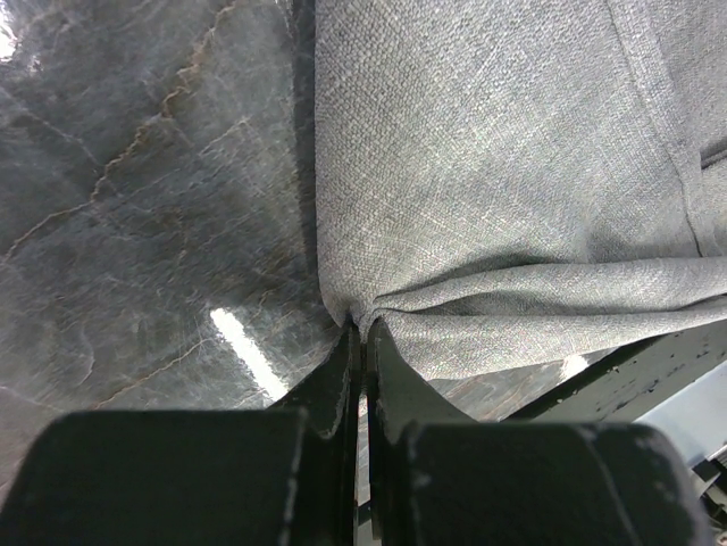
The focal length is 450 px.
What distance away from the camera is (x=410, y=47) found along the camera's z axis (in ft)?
0.328

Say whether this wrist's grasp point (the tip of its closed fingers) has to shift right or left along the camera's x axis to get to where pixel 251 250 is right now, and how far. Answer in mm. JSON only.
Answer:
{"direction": "left", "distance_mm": 29}

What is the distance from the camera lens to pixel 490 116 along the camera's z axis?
121 mm

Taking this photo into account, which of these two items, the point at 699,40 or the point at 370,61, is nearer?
the point at 370,61

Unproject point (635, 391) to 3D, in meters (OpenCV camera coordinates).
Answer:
(0.198, 0.087, 0.328)

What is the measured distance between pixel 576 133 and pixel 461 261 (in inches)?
2.13

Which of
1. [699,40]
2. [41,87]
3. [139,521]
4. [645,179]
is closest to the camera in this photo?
[139,521]

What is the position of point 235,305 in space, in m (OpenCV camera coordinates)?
(-0.038, 0.009, 0.125)

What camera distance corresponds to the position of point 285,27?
3.51 inches

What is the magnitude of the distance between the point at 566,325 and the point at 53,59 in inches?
6.99

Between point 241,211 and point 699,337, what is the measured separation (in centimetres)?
34.9

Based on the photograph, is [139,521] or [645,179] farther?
[645,179]

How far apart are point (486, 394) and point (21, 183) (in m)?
0.207

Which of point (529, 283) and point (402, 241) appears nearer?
point (402, 241)

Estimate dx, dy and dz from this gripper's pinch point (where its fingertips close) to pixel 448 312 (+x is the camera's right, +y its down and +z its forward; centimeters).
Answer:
(2.9, -0.5, 0.9)

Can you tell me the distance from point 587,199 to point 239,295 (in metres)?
0.127

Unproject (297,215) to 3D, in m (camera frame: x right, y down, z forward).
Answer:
(-0.019, -0.016, 0.116)

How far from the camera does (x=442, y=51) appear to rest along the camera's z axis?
0.104 meters

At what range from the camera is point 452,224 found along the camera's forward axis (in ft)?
0.454

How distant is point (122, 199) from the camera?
0.312 feet

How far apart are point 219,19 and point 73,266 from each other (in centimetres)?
6.2

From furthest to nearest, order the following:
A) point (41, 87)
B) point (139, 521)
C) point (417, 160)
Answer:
point (417, 160) > point (41, 87) > point (139, 521)

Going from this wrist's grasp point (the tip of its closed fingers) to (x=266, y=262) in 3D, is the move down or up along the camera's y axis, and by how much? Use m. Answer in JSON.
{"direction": "up", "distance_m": 0.022}

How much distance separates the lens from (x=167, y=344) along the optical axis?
12.2cm

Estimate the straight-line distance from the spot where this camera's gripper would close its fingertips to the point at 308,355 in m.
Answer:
0.021

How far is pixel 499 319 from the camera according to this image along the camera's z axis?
163 mm

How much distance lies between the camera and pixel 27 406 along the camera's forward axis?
115 millimetres
